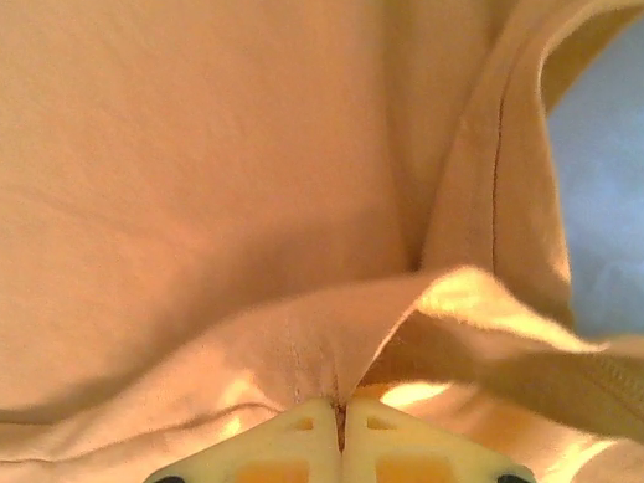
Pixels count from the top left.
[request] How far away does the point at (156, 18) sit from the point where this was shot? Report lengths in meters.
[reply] It's about 0.133 m away.
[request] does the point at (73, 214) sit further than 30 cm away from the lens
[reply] No.
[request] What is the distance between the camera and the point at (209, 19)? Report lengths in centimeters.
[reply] Approximately 13.2 cm.
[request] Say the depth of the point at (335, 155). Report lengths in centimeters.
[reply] 13.6 cm or so.
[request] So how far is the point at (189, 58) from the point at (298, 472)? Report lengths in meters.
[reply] That's roughly 0.110 m.
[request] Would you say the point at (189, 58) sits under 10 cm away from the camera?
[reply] No.
